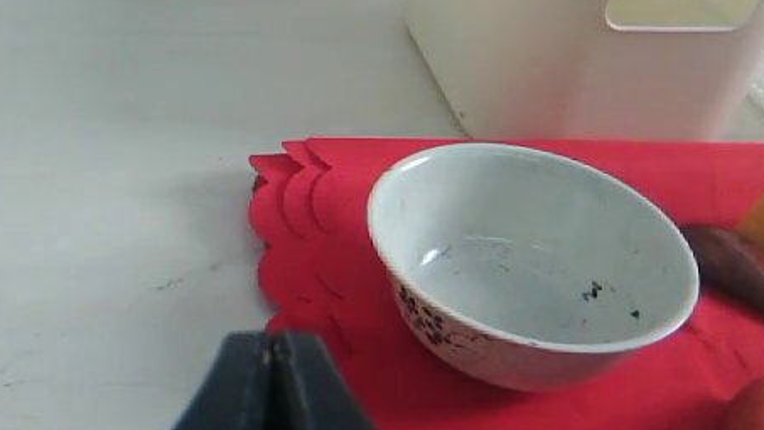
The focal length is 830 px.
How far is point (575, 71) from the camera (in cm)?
42.5
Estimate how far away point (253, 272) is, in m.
0.389
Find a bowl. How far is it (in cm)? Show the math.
Location: (530, 262)
Edge pixels: (398, 307), (653, 204)
Span in the image = √((653 − 398)² + (307 − 204)²) = 275 px
True span ≈ 11.3 cm
Distance = focal length × true span ÷ span in the image = 830 × 11.3 ÷ 275 = 34.1 cm
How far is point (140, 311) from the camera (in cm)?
36.6
